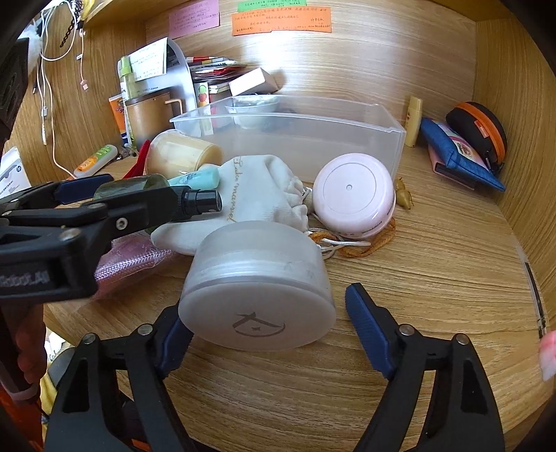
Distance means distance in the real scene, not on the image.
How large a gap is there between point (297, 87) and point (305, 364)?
46.1 centimetres

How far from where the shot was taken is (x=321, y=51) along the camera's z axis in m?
0.31

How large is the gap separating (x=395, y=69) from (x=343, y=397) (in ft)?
1.65

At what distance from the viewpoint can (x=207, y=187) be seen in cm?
12.1

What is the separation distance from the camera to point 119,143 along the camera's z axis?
376 millimetres

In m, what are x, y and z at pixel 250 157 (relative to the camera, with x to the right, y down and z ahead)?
(-0.016, -0.050, 0.140)

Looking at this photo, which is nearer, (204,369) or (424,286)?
(204,369)

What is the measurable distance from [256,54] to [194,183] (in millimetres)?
401

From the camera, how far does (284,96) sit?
29.6cm

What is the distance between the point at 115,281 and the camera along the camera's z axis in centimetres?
9.6

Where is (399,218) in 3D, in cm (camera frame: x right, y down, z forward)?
(12.5, -1.3, 19.1)

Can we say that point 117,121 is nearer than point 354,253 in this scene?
No

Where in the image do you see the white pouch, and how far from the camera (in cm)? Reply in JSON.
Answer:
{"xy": [257, 187], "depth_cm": 12.2}

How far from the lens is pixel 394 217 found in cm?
19.3

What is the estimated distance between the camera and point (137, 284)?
0.14 metres

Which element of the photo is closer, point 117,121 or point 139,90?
point 139,90

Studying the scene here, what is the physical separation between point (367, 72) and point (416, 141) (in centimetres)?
17.8

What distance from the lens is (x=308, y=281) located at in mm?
62
